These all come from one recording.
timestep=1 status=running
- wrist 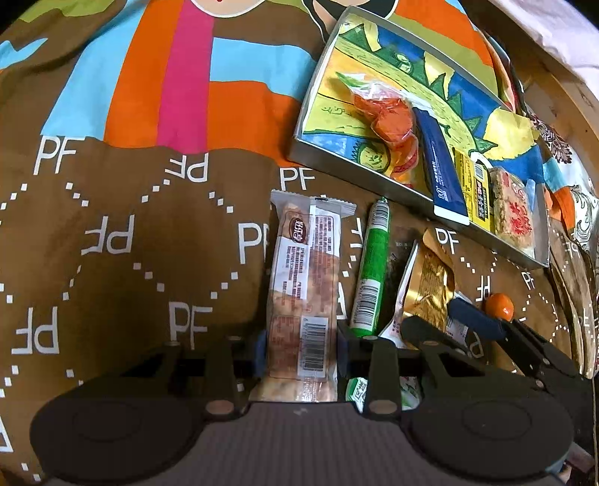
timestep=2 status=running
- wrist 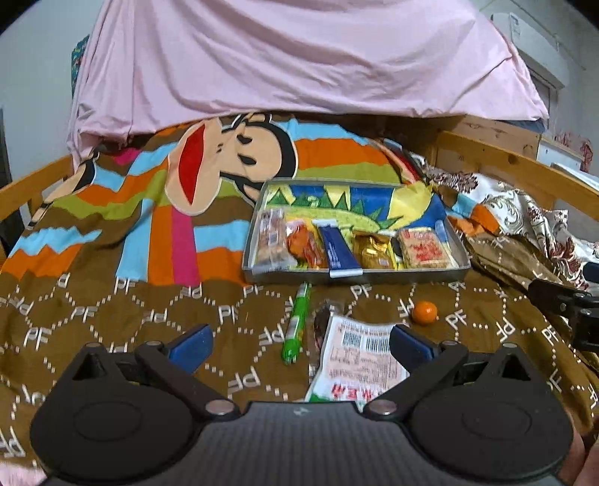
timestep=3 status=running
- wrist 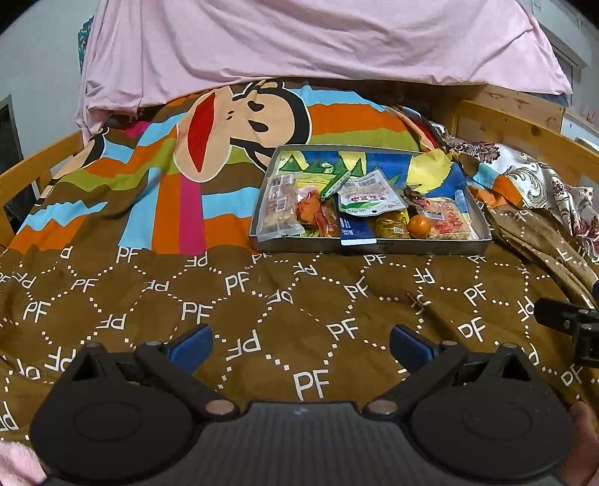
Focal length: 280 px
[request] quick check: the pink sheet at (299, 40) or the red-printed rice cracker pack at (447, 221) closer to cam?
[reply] The red-printed rice cracker pack
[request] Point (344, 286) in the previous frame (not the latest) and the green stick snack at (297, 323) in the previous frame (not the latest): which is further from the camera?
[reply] Point (344, 286) in the previous frame (not the latest)
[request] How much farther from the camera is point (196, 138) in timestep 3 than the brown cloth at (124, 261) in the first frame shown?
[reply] 0.373 meters
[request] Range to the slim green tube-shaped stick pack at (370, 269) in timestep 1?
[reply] 0.192 meters
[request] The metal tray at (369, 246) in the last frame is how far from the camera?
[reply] 0.362 meters
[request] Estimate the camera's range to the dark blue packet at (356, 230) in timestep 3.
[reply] 0.363 meters
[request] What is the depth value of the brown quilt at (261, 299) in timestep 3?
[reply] 0.306 meters
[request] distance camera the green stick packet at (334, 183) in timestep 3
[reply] 0.425 meters
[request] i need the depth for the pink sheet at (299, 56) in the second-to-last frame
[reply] 0.622 meters
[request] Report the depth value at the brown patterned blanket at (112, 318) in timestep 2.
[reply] 0.267 meters
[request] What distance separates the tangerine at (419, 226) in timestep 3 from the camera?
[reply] 0.358 meters
